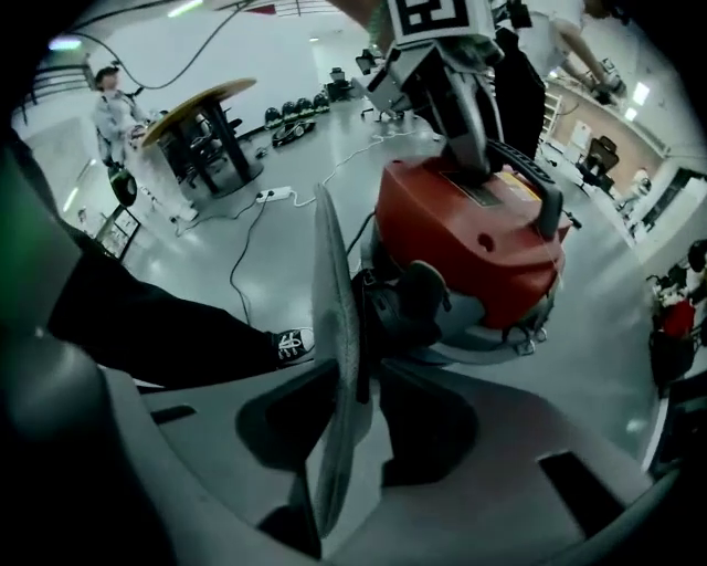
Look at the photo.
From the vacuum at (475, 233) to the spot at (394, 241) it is 7.4 centimetres.
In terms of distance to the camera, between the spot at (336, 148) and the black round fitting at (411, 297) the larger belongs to the spot at (336, 148).
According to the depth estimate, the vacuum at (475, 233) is 9.2 centimetres from the camera.
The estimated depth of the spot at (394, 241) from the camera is 15.4 centimetres.
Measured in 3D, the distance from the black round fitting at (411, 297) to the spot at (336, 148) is 167.2 centimetres.
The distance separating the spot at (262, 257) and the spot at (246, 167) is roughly 119.7 centimetres.
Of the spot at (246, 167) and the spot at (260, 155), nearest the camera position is the spot at (246, 167).
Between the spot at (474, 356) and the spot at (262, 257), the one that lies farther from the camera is the spot at (262, 257).
